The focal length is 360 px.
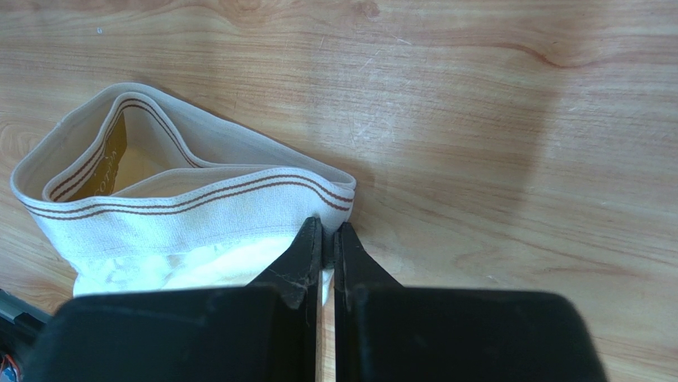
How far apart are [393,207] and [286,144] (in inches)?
1.98

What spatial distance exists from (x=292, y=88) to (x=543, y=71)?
0.08m

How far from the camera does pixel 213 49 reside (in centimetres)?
14.5

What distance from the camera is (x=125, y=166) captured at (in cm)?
17.0

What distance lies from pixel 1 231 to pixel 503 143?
39.9 centimetres

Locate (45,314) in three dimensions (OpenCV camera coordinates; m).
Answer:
(-0.294, 0.124, 0.355)

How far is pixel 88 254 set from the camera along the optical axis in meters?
0.14

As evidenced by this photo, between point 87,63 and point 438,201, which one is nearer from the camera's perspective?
point 438,201

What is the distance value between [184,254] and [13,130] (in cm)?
17.6

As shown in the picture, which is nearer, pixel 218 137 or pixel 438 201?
pixel 438 201

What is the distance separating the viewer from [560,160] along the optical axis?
4.31 inches

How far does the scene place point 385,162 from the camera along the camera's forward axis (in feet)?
0.44

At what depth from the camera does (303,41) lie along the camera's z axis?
0.418 ft

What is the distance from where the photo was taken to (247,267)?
164 millimetres

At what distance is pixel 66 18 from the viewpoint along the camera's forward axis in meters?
0.17

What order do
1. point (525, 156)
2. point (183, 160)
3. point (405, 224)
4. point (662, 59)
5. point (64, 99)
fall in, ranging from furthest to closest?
point (64, 99)
point (183, 160)
point (405, 224)
point (525, 156)
point (662, 59)

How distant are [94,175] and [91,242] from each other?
0.03 m

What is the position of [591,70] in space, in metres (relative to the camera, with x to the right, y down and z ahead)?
(0.069, -0.033, 0.098)

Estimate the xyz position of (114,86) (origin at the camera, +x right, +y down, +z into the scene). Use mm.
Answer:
(-104, -48, 164)

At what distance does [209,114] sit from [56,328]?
13.7 cm

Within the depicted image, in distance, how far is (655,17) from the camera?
0.290ft

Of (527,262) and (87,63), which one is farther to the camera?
(87,63)

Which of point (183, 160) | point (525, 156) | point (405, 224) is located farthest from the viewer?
point (183, 160)
